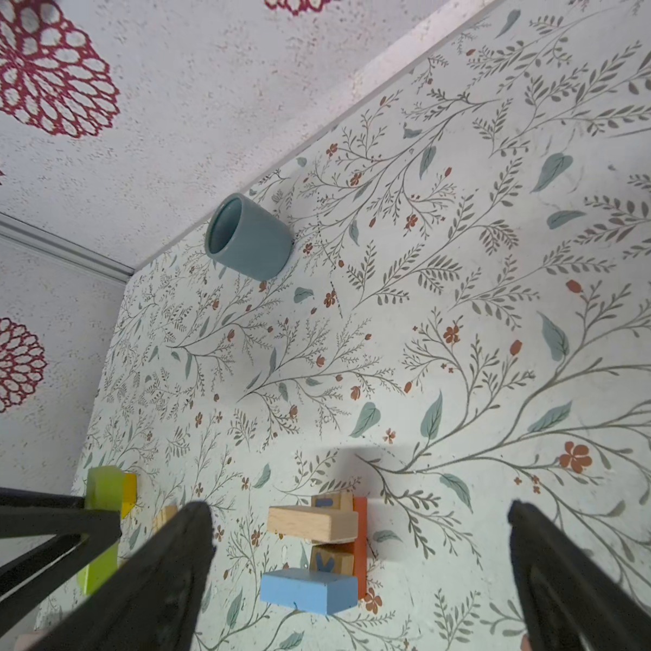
Give the depth of the grey-blue cup relative to the camera. Answer: 39.1 cm
Give the depth of the tan block at <326, 525> relative to the camera. Answer: 22.2 cm
Give the depth of the blue block at <323, 593> relative to the camera. Answer: 21.0 cm
Determine whether the grey-blue cup is wider than 3 cm. Answer: Yes
